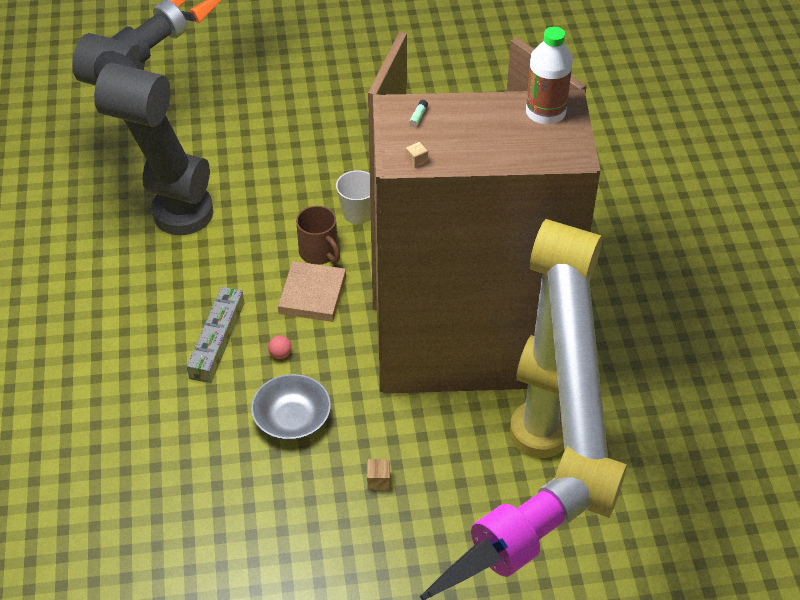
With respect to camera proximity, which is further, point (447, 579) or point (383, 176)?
point (383, 176)

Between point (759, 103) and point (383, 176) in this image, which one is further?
point (759, 103)

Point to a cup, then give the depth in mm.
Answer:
(355,196), 2645 mm

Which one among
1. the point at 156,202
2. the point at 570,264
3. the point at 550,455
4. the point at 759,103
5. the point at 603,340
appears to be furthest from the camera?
the point at 759,103

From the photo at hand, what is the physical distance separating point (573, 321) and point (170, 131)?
90.3 centimetres

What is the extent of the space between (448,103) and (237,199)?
2.433ft

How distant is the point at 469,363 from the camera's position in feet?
7.540

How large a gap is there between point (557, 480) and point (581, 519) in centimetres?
40.2

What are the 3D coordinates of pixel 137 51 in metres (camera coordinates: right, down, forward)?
(-0.481, -0.455, 2.419)

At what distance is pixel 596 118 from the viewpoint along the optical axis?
282.6 cm

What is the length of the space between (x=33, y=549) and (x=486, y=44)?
151.4 centimetres

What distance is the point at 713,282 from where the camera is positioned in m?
2.526

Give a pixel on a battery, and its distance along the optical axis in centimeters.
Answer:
(418,113), 201.8 centimeters

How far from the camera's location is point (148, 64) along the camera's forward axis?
293.9 centimetres

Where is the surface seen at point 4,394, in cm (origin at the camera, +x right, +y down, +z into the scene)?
(-70.5, 16.8, 235.3)

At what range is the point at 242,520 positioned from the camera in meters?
2.187

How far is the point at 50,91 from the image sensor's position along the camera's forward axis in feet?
9.448

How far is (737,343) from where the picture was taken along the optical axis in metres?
2.430

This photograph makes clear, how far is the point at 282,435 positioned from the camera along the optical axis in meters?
2.286
